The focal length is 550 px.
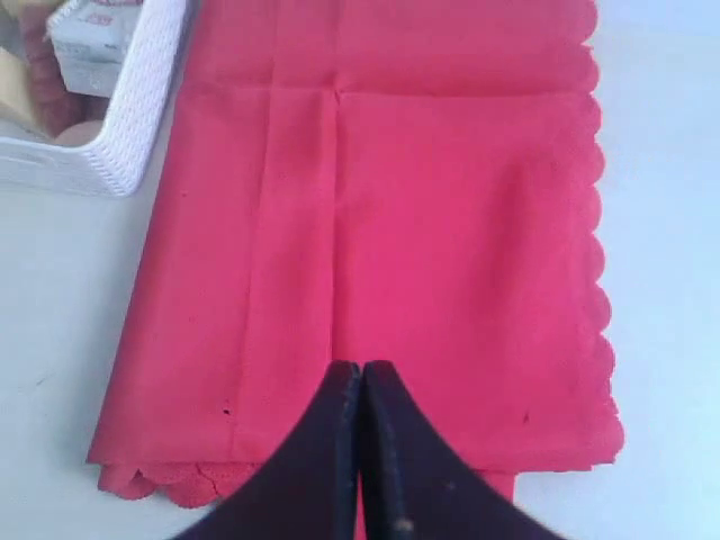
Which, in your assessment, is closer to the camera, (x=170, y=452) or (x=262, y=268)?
(x=170, y=452)

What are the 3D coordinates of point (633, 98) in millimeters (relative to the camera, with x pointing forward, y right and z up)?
(464, 229, 124)

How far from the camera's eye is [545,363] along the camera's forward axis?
1.223ft

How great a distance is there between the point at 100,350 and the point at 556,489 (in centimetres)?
31.6

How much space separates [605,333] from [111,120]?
360 mm

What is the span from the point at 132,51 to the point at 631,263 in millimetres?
377

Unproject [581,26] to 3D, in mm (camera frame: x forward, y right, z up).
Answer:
(444, 177, 176)

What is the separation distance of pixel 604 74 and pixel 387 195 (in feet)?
0.73

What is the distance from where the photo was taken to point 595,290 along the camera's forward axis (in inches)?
16.07

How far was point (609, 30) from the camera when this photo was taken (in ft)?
1.59

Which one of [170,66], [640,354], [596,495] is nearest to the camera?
[596,495]

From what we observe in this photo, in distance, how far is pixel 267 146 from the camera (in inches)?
16.26

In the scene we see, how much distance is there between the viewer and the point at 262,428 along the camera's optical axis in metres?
0.35

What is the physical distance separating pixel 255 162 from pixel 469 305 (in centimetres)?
18.6

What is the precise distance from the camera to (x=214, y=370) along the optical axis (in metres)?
0.36

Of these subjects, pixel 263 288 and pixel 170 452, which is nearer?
pixel 170 452

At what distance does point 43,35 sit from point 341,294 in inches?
10.79

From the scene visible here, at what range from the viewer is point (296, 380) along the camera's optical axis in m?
0.36

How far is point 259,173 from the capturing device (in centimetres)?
40.9

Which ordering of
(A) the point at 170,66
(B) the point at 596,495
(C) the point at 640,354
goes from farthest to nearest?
1. (A) the point at 170,66
2. (C) the point at 640,354
3. (B) the point at 596,495

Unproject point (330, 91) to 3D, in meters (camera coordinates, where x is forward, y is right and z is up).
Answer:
(0.429, -0.021, 0.121)

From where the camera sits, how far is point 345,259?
15.50 inches

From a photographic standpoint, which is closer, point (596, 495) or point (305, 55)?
point (596, 495)
